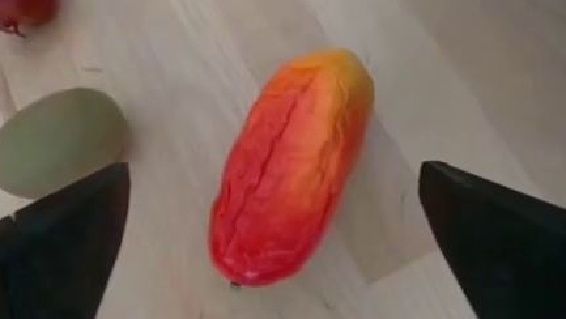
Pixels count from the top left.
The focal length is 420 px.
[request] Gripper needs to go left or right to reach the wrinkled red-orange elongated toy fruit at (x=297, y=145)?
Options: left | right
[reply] right
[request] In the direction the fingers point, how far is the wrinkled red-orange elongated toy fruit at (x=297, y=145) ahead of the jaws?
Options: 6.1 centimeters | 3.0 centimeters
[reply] 6.1 centimeters
